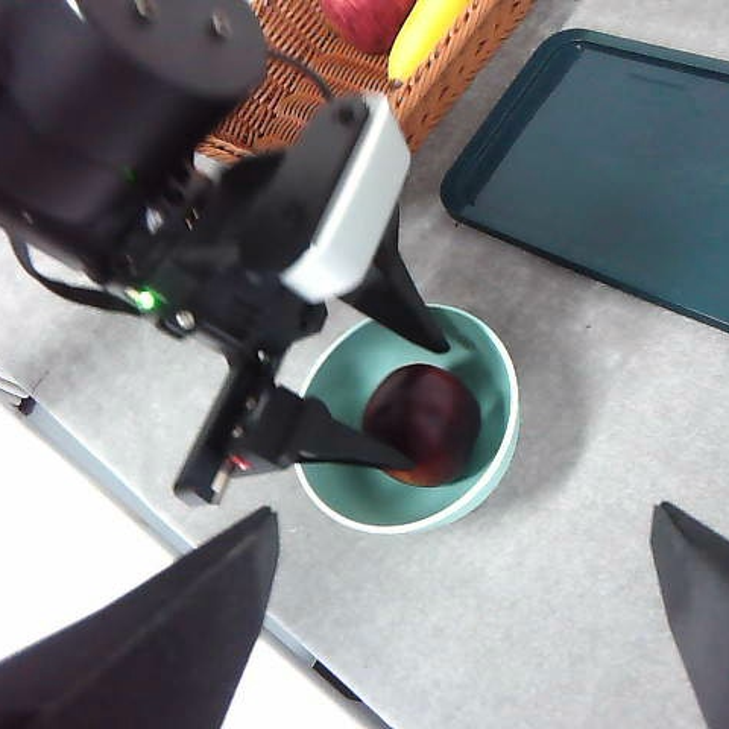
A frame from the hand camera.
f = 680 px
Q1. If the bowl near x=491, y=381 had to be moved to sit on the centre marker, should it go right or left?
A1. left

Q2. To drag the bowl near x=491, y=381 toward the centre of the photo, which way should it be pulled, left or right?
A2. left

